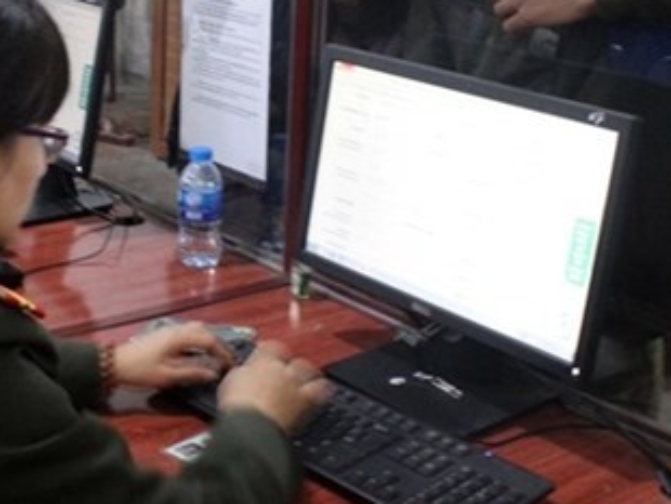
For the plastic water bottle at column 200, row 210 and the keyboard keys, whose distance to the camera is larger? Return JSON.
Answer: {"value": "plastic water bottle"}
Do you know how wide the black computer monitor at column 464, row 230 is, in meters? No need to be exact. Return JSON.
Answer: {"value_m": 0.4}
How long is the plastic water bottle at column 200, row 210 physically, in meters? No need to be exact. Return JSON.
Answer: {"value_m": 0.2}
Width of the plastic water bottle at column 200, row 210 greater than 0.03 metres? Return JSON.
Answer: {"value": true}
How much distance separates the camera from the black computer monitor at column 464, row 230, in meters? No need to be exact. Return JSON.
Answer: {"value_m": 2.2}
